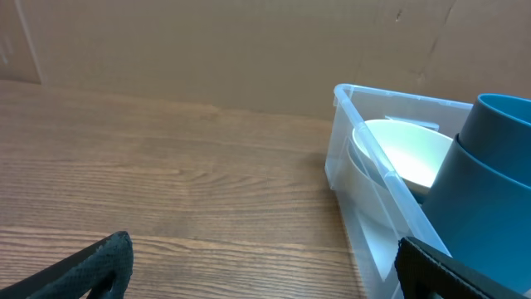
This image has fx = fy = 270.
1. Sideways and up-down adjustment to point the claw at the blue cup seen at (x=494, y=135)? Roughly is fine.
Right 5 inches; up 1 inch
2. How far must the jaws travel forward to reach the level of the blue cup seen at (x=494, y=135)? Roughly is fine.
~3 inches
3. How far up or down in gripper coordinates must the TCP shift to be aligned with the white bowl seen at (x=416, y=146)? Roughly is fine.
Down 4 inches
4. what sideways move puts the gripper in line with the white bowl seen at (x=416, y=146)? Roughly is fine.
Right 9 inches
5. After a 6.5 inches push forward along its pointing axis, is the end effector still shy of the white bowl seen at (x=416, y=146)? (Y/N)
Y
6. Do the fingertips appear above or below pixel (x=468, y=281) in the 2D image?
Above
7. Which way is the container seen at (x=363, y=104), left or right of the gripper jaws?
Right
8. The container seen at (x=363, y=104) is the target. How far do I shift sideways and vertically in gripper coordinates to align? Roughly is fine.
Right 6 inches; down 2 inches
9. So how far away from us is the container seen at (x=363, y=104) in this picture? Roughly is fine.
~16 inches
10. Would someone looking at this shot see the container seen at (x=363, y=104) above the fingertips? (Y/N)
Y
